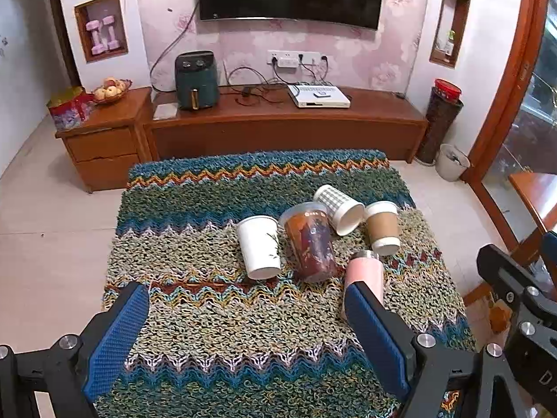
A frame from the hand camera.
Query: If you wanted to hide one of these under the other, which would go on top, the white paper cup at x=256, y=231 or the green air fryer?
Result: the green air fryer
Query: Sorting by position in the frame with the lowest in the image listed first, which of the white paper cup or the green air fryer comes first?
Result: the white paper cup
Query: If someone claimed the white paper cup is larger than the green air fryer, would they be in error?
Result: yes
